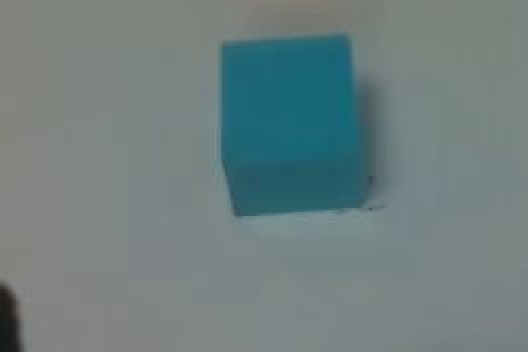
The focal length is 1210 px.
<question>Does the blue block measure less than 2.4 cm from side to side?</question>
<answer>No</answer>
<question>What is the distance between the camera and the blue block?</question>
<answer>About 35.7 cm</answer>
